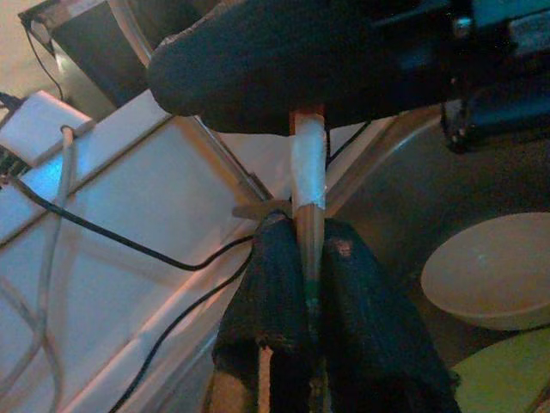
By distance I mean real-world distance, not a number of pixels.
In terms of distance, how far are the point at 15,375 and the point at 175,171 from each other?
265 millimetres

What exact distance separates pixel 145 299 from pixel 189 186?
0.15m

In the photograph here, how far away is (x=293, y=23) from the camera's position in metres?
0.07

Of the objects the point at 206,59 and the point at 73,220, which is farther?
the point at 73,220

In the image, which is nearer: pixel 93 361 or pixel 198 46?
pixel 198 46

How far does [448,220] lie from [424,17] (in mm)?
446

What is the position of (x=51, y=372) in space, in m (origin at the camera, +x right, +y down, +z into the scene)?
(-0.238, 0.172, 0.366)

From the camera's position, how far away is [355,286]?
65 millimetres

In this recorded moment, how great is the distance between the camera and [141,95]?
369 millimetres

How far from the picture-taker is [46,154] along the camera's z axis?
1.095 feet

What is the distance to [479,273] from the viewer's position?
37.9cm

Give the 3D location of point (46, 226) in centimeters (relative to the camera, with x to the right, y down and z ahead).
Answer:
(-23.5, 1.7, 35.3)

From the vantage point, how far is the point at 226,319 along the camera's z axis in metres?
0.07

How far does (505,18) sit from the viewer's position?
6.1 centimetres

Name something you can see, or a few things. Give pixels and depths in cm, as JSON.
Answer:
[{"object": "bowl", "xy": [490, 272], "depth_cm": 37.2}]

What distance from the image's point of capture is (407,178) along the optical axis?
461 millimetres

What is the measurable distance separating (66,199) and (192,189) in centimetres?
14.0

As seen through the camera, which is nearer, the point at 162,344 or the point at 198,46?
the point at 198,46
